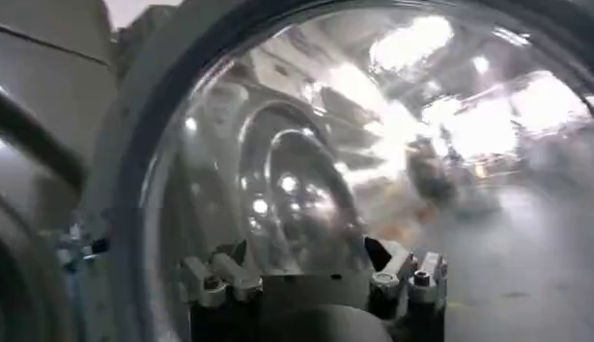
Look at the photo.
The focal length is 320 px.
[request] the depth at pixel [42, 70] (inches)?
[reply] 13.8
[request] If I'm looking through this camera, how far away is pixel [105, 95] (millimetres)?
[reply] 411
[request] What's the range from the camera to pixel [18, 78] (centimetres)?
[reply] 32.7
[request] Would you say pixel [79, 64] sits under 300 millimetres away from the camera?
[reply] No.
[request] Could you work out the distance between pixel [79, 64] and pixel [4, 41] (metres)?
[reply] 0.073
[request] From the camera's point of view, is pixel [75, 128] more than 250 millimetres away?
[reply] Yes.
